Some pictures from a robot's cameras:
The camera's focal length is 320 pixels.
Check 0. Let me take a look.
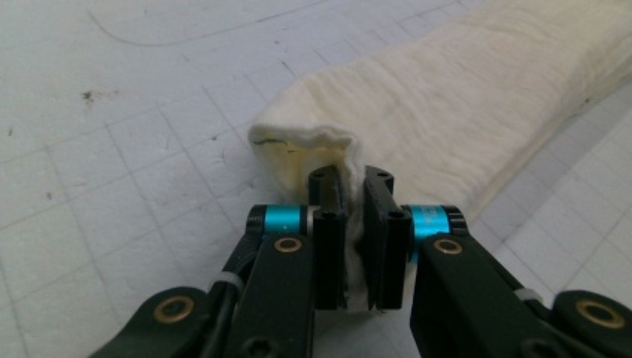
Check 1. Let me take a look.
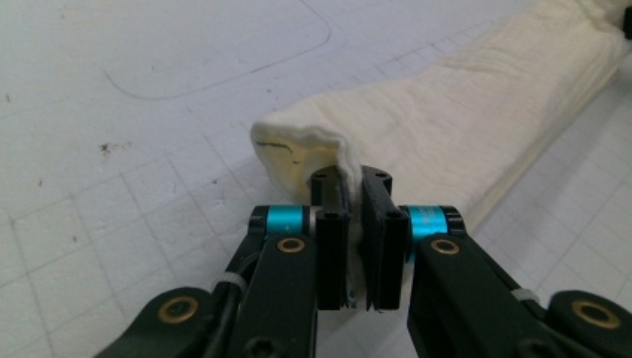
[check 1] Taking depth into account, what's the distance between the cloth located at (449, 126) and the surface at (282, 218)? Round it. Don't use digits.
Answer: Eleven centimetres
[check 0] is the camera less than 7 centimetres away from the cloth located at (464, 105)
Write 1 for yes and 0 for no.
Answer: 0
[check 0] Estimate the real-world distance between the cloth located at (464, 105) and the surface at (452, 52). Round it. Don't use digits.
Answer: Four centimetres
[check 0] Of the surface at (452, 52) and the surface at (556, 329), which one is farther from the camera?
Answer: The surface at (452, 52)
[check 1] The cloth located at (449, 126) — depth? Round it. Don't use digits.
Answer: Fifteen centimetres
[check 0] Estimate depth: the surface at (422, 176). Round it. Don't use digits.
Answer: Eleven centimetres
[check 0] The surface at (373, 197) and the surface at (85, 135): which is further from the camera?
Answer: The surface at (85, 135)
